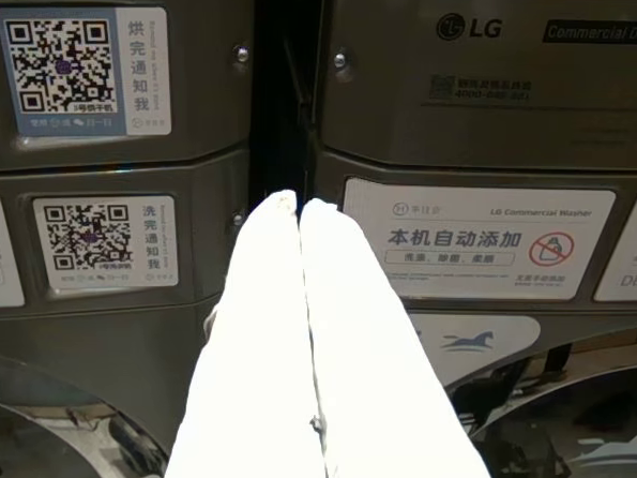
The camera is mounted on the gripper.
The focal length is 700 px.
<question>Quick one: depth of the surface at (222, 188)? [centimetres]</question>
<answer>Around 50.6 cm</answer>
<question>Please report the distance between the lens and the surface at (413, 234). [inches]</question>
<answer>Around 20.9 in</answer>
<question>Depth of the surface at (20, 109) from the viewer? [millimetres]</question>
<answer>Around 430 mm</answer>
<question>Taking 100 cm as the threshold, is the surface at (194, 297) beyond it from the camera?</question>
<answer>No</answer>
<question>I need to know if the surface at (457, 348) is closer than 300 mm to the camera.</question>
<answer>No</answer>
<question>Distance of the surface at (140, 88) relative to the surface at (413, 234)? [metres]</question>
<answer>Around 0.224 m</answer>
